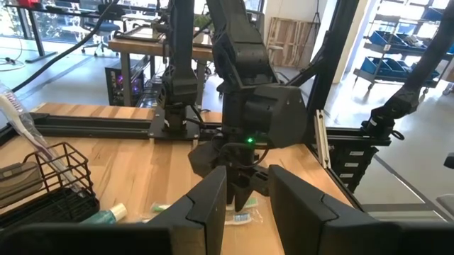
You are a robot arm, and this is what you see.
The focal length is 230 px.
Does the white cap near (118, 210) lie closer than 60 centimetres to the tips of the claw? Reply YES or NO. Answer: YES.
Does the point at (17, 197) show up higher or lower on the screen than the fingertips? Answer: Lower.
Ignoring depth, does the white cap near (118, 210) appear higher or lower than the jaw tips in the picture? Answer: Lower.
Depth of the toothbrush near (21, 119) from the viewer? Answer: 29.3 centimetres.
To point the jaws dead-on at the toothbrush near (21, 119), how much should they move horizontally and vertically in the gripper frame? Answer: Left: 27.7 centimetres, down: 3.2 centimetres.
